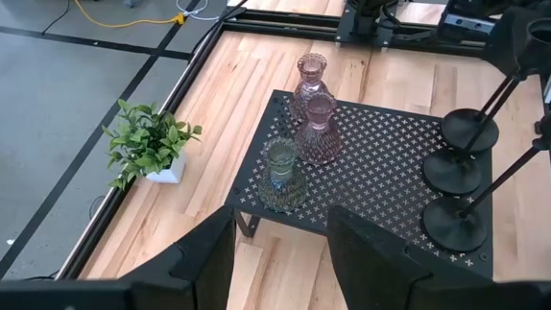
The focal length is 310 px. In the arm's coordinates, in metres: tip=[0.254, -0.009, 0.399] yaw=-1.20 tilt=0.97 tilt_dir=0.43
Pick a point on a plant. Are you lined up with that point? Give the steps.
Plant: at (151, 139)
Spot straight below the gripper: below the image
Offset right in the image ≈ -0.206 m
Offset up in the image ≈ 0.283 m
Image right, in the arm's axes = (cos(yaw), sin(yaw)) = (cos(-1.20), sin(-1.20)) = (0.362, -0.932)
Image up, in the arm's axes = (-sin(yaw), cos(yaw)) = (0.932, 0.362)
Move = offset right · image right + offset up · image up = -0.206 · (0.362, -0.932) + 0.283 · (0.932, 0.362) = (0.189, 0.294) m
Goal = tip + move = (0.254, -0.009) + (0.189, 0.294) = (0.443, 0.285) m
Length of the move = √(0.189² + 0.294²) = 0.350 m
Lined up (within 0.02 m)? 0.350 ≥ 0.02, so no
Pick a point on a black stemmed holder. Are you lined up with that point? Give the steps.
Black stemmed holder: at (468, 130)
Spot straight below the gripper: below the image
Offset right in the image ≈ 0.261 m
Offset up in the image ≈ 0.235 m
Image right, in the arm's axes = (cos(yaw), sin(yaw)) = (cos(-1.20), sin(-1.20)) = (0.362, -0.932)
Image up, in the arm's axes = (-sin(yaw), cos(yaw)) = (0.932, 0.362)
Move = offset right · image right + offset up · image up = 0.261 · (0.362, -0.932) + 0.235 · (0.932, 0.362) = (0.314, -0.158) m
Goal = tip + move = (0.254, -0.009) + (0.314, -0.158) = (0.568, -0.167) m
Length of the move = √(0.314² + (-0.158)²) = 0.352 m
Lined up (within 0.02 m)? 0.352 ≥ 0.02, so no
